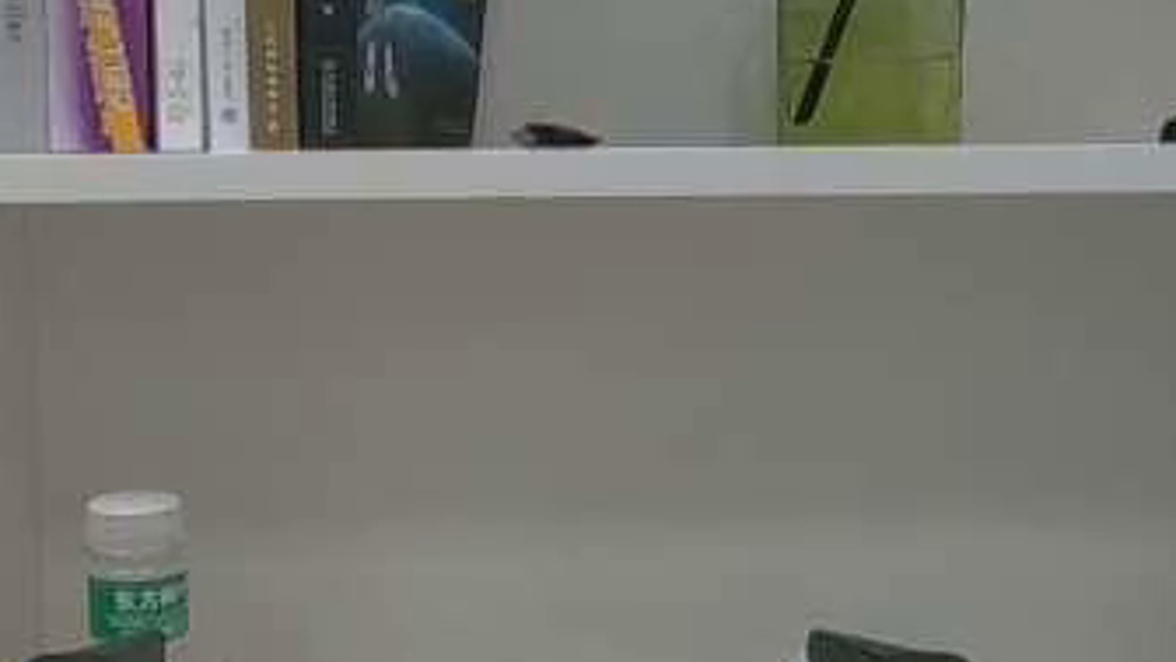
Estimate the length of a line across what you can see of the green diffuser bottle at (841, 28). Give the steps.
Actual size ≈ 8.6 cm
Endpoints: (778, 28), (960, 28)
Size in pixels = 960 − 778 = 182 px
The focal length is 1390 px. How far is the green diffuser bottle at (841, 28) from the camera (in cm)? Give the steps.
Distance from the camera = focal length × actual size / size in pixels = 1390 × 8.6 / 182 = 65.7 cm
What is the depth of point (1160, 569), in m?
0.786
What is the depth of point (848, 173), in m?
0.517
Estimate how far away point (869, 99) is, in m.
0.693
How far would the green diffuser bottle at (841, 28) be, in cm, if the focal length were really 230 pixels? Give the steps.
Distance from the camera = focal length × actual size / size in pixels = 230 × 8.6 / 182 = 10.9 cm
